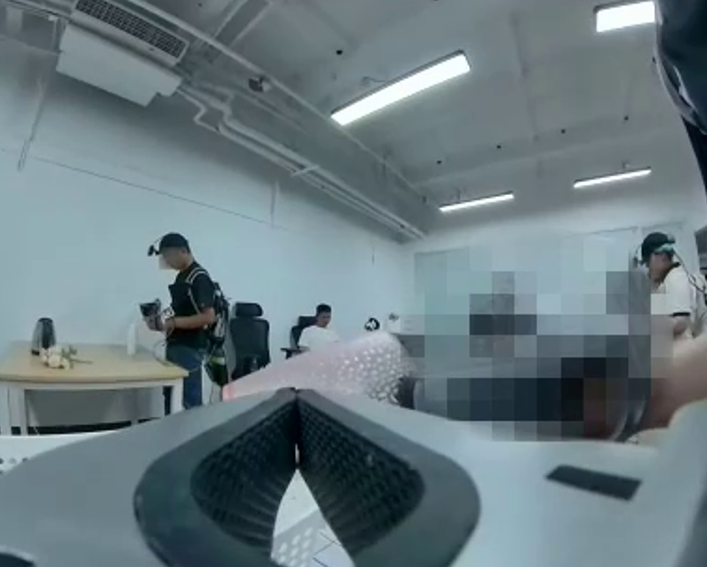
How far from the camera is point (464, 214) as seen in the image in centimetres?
555.8

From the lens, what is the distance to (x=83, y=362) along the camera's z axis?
1144mm

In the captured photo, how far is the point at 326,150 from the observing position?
11.897 ft

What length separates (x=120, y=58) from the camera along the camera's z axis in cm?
117.8

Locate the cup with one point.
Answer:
[333, 369]

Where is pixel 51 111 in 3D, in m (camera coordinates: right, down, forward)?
(-2.294, -1.309, 1.153)

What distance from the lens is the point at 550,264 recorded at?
177.84 inches

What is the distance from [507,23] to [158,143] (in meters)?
3.494

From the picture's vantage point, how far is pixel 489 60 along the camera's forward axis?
2.399 metres

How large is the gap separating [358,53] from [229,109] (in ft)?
4.693

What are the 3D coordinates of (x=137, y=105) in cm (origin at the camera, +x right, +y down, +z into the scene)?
(-192.0, -161.8, 178.0)

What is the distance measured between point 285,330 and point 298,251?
3.280ft

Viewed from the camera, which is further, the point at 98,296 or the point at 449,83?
the point at 449,83

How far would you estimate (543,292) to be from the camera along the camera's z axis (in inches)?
176.69

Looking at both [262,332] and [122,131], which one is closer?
[122,131]

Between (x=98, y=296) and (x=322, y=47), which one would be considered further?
(x=322, y=47)

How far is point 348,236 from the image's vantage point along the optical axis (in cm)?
444.3

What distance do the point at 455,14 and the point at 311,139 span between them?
7.220 feet
